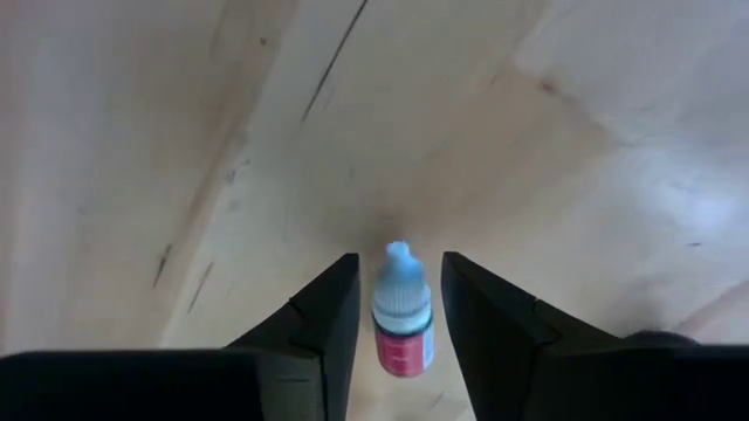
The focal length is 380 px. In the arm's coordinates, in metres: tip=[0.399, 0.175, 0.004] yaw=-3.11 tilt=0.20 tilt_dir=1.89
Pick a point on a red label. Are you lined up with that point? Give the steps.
Red label: at (402, 354)
Going straight down, the gripper lands at: (408, 271)
Offset right in the image ≈ -0.002 m
Offset up in the image ≈ -0.028 m
Image right, in the arm's axes = (cos(yaw), sin(yaw)) = (cos(-3.11), sin(-3.11)) = (-1.000, -0.032)
Image up, in the arm's axes = (-sin(yaw), cos(yaw)) = (0.032, -1.000)
Move = offset right × image right + offset up × image up = -0.002 × (-1.000, -0.032) + (-0.028) × (0.032, -1.000) = (0.001, 0.028) m
New position = tip + move = (0.399, 0.175) + (0.001, 0.028) = (0.400, 0.203) m
Length of the move = √(0.001² + 0.028²) = 0.028 m
Lined up (within 0.02 m)? 0.028 ≥ 0.02, so no
